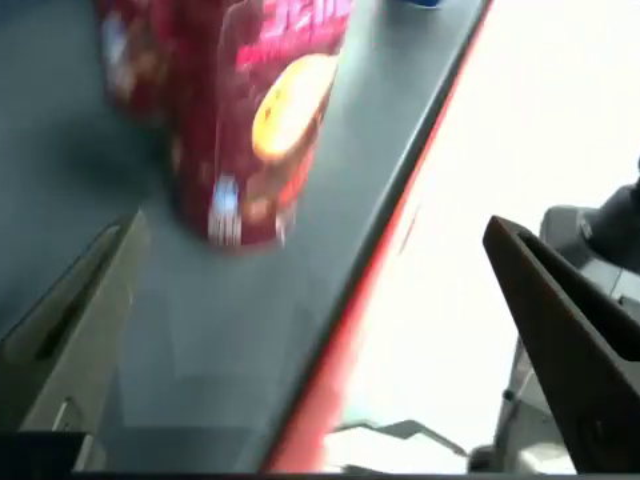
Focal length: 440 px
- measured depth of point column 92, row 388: 8.7 cm
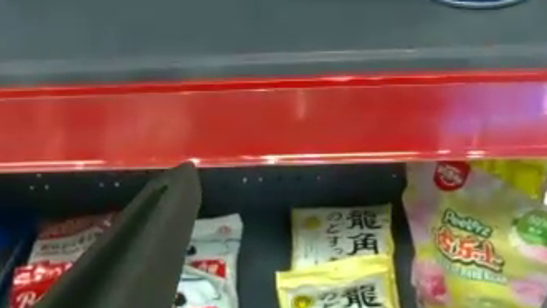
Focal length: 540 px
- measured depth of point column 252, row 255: 73.9 cm
